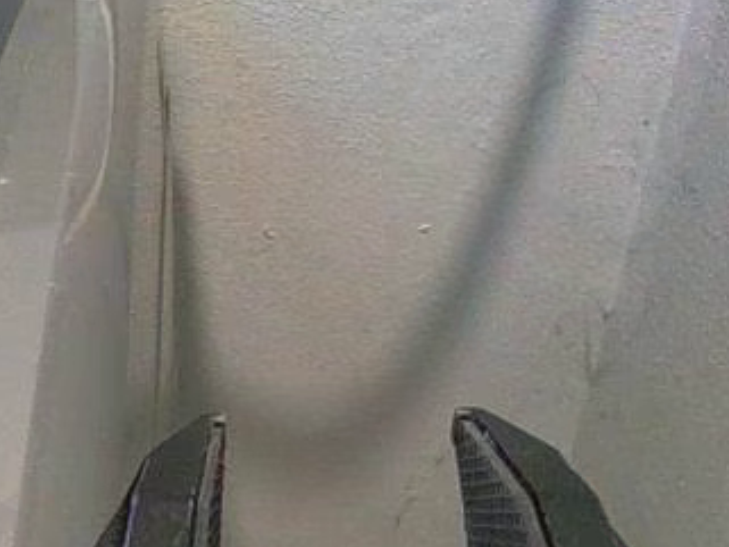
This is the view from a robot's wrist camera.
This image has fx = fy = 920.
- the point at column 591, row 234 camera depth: 65.0 centimeters.
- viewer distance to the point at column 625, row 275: 65.6 centimeters.
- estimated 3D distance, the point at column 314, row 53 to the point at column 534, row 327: 26.1 centimeters.
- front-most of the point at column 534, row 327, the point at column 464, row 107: The point at column 464, row 107.
